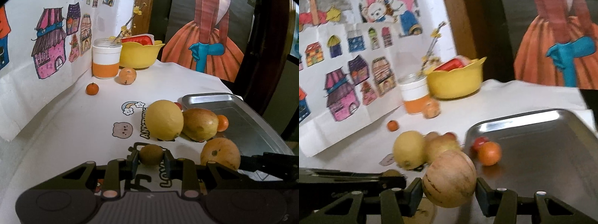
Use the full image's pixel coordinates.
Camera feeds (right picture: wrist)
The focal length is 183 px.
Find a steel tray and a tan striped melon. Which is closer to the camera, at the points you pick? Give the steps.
Steel tray: pixel (556, 155), depth ≈ 22.1 cm
Tan striped melon: pixel (449, 178), depth ≈ 12.1 cm
Depths: 12.1 < 22.1
Answer: tan striped melon
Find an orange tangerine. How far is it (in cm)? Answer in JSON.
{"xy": [489, 153], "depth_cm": 23.3}
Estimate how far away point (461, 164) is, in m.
0.129
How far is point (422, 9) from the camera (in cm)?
53.9
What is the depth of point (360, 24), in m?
0.348
